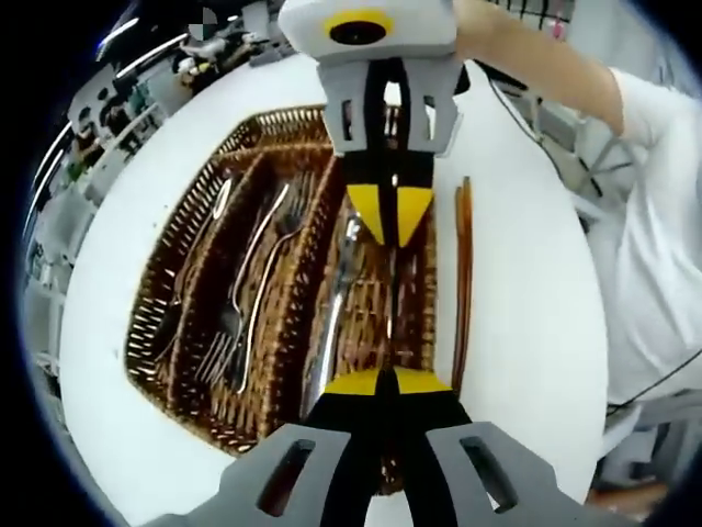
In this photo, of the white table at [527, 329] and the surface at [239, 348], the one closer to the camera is the white table at [527, 329].
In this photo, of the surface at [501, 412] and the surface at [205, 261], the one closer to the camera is the surface at [501, 412].
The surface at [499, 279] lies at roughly 156 millimetres from the camera.
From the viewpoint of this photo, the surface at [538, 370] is 111 millimetres away.
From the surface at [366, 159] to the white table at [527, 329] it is 155 millimetres.
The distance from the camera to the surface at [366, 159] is 137 millimetres.
